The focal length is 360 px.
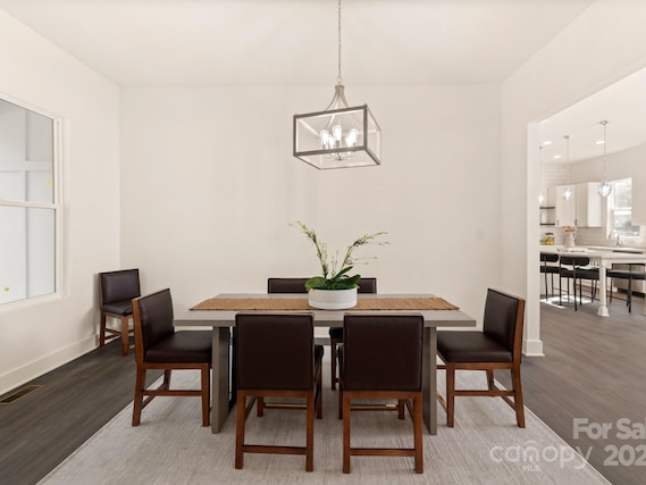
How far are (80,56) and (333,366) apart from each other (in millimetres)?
3766

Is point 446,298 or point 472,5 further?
point 446,298

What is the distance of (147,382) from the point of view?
9.76 ft

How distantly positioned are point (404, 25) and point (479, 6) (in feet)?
1.84

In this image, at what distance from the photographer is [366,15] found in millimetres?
2754

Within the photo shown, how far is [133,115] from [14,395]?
3.03 metres

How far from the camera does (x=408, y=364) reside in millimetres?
1812

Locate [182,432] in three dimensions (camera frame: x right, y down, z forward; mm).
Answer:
(-873, 1176, 2213)

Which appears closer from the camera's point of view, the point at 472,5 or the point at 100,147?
the point at 472,5

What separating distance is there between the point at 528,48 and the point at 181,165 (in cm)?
377

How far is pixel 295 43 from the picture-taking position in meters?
3.18

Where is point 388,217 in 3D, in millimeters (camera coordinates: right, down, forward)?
(765, -290, 4113)

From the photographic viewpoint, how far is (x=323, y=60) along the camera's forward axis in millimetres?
3498

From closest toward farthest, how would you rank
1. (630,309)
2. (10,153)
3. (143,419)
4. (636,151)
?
1. (143,419)
2. (10,153)
3. (630,309)
4. (636,151)

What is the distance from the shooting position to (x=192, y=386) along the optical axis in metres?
2.91

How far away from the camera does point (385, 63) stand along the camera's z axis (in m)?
3.53

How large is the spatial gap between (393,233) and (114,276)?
3.11m

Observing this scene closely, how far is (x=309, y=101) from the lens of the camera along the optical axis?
411 cm

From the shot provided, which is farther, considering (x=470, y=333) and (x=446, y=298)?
(x=446, y=298)

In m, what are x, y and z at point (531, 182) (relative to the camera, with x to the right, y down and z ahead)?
(2.08, -0.60, 3.52)

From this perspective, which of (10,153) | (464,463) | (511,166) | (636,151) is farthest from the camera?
(636,151)

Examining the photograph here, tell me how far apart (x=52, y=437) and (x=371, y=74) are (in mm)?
4008

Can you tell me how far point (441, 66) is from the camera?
3.61 meters
